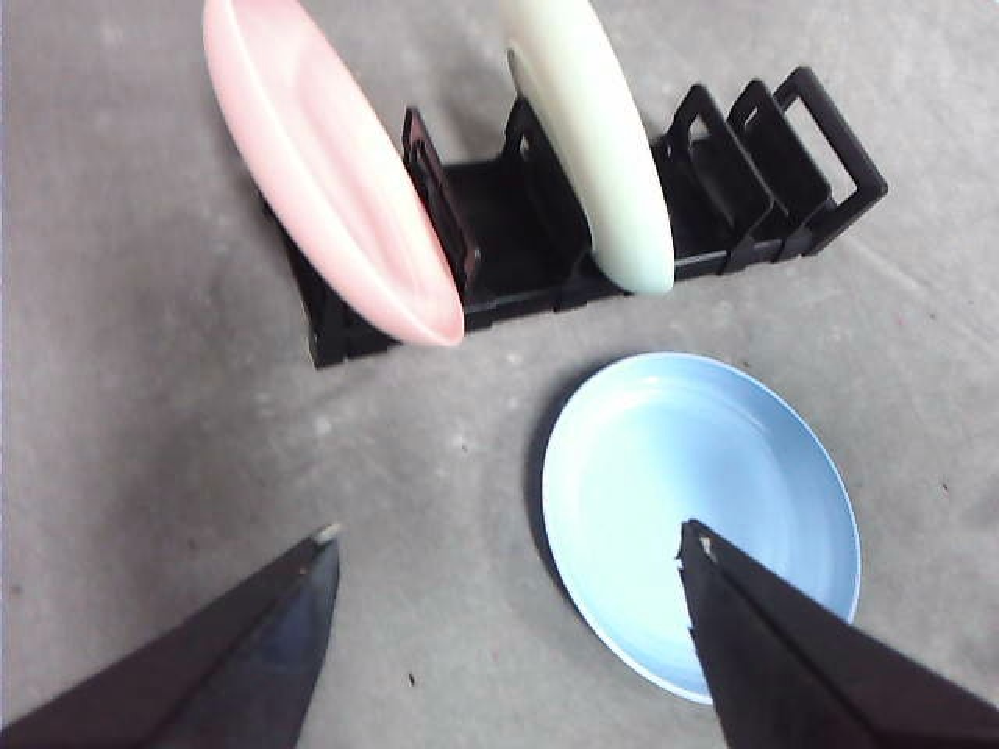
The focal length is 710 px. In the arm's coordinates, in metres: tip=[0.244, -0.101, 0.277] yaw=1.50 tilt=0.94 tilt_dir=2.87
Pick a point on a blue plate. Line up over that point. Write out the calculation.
Blue plate: at (667, 440)
Where the gripper would land: (378, 717)
Gap right in the image ≈ 0.164 m
Gap up in the image ≈ 0.158 m
Image right, in the arm's axes = (cos(yaw), sin(yaw)) = (cos(1.50), sin(1.50)) = (0.071, 0.997)
Image up, in the arm's axes = (-sin(yaw), cos(yaw)) = (-0.997, 0.071)
Move = gap right · image right + gap up · image up = 0.164 · (0.071, 0.997) + 0.158 · (-0.997, 0.071) = (-0.146, 0.175) m
Target = tip + move = (0.244, -0.101) + (-0.146, 0.175) = (0.098, 0.074) m
Length of the move = √((-0.146)² + 0.175²) = 0.228 m
Lined up before moving (within 0.02 m)? 0.228 ≥ 0.02, so no
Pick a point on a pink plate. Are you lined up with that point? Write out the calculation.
Pink plate: at (323, 128)
Where the gripper would land: (378, 717)
Gap right in the image ≈ -0.063 m
Gap up in the image ≈ 0.276 m
Image right, in the arm's axes = (cos(yaw), sin(yaw)) = (cos(1.50), sin(1.50)) = (0.071, 0.997)
Image up, in the arm's axes = (-sin(yaw), cos(yaw)) = (-0.997, 0.071)
Move = gap right · image right + gap up · image up = -0.063 · (0.071, 0.997) + 0.276 · (-0.997, 0.071) = (-0.280, -0.043) m
Target = tip + move = (0.244, -0.101) + (-0.280, -0.043) = (-0.036, -0.144) m
Length of the move = √((-0.280)² + (-0.043)²) = 0.283 m
Lined up (within 0.02 m)? 0.283 ≥ 0.02, so no
